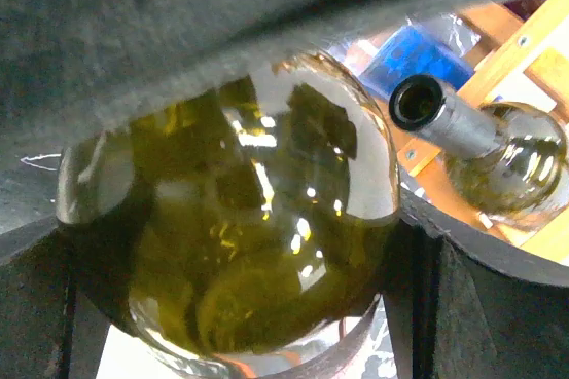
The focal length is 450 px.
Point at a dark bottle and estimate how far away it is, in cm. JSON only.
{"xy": [512, 153], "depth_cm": 24.6}
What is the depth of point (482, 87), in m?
0.295
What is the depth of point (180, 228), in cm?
8.5
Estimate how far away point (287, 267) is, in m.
0.086
